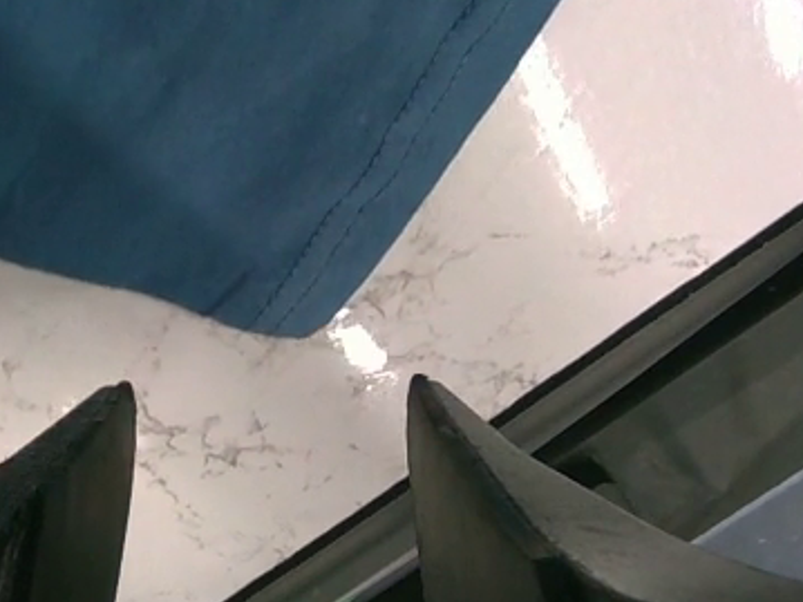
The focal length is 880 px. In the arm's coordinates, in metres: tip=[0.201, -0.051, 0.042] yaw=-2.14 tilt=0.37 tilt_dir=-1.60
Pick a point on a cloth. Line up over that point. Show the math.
Cloth: at (157, 21)
Going straight down, the gripper lands at: (215, 279)
Offset right in the image ≈ -0.007 m
Offset up in the image ≈ 0.055 m
Image right, in the arm's axes = (cos(yaw), sin(yaw)) = (cos(-2.14), sin(-2.14)) = (-0.539, -0.842)
Image up, in the arm's axes = (-sin(yaw), cos(yaw)) = (0.842, -0.539)
Move = offset right × image right + offset up × image up = -0.007 × (-0.539, -0.842) + 0.055 × (0.842, -0.539) = (0.050, -0.024) m
Goal = tip + move = (0.201, -0.051) + (0.050, -0.024) = (0.251, -0.075) m
Distance to move = √(0.050² + (-0.024)²) = 0.055 m
Lined up before the move (within 0.02 m)? 0.055 ≥ 0.02, so no
